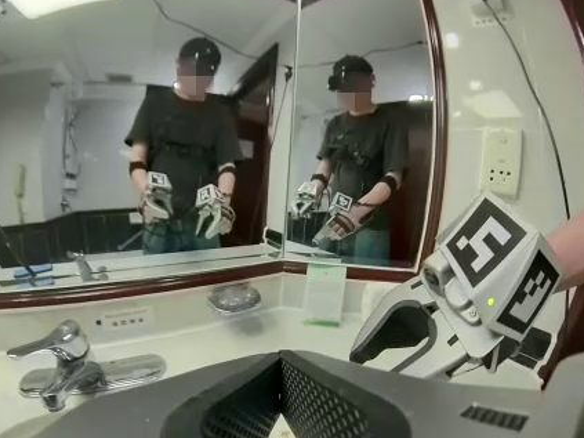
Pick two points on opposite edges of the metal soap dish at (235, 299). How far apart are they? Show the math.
Actual span ≈ 10.5 cm
Opposite edges: (209, 298), (260, 298)
Span in the image = 260 − 209 = 51 px
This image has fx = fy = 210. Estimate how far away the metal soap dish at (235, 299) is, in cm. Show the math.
Distance from the camera = focal length × actual span / span in the image = 210 × 10.5 / 51 = 43.2 cm
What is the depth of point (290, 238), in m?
0.52
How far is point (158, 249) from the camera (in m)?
0.89
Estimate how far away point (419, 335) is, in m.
0.18
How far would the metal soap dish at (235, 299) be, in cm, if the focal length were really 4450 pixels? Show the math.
Distance from the camera = focal length × actual span / span in the image = 4450 × 10.5 / 51 = 916.2 cm
